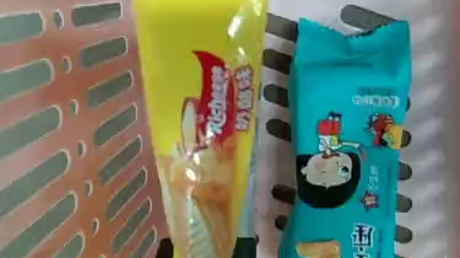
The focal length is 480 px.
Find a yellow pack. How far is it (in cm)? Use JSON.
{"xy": [199, 19], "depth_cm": 11.5}
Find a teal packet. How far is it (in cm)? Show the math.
Position in the image: (348, 80)
Edge pixels: (296, 151), (398, 158)
Size in the image = √((398 - 296)² + (158 - 151)²) = 102 px
Physical size ≈ 4.4 cm
Distance = focal length · physical size / size in the image = 480 · 4.4 / 102 = 20.7 cm
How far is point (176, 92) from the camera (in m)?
0.118
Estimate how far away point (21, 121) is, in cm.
15.0
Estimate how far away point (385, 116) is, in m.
0.205
